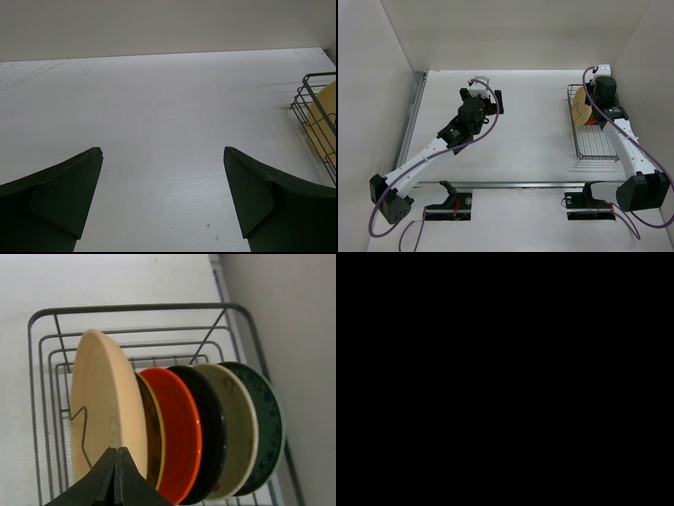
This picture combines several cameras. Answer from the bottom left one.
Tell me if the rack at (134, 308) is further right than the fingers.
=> yes
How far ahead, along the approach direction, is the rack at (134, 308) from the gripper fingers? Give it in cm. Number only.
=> 23.8
